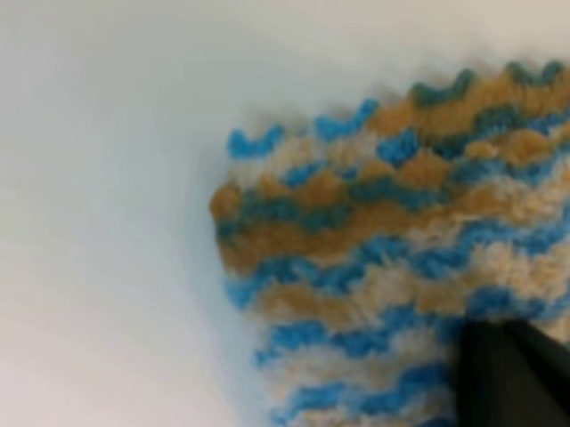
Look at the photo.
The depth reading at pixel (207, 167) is 4.6 inches.
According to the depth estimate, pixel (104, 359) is 4.8 inches from the camera.
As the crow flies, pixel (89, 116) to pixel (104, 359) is 2.1 inches.
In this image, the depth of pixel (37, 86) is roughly 4.3 inches.
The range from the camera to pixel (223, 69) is 4.5 inches.
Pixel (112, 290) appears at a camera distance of 4.7 inches.
